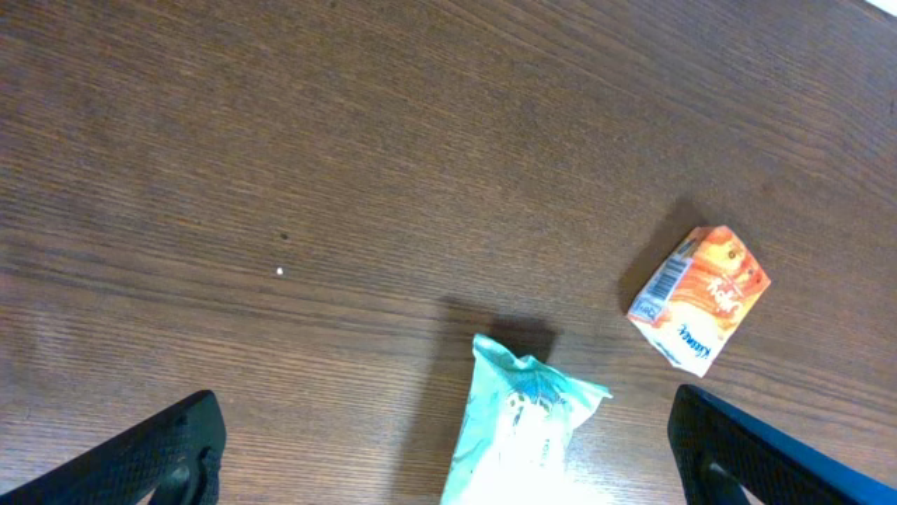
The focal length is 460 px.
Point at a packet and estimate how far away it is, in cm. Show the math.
Location: (698, 295)
Edges: (659, 350), (741, 241)
Apparent span = sqrt((741 - 659)**2 + (350 - 241)**2) = 136 px
Actual span ~ 8.0 cm
Distance from the camera = focal length * actual span / apparent span = 460 * 8.0 / 136 = 27.1 cm
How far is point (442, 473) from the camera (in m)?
0.254
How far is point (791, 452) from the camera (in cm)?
6.8
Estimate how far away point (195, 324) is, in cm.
20.5
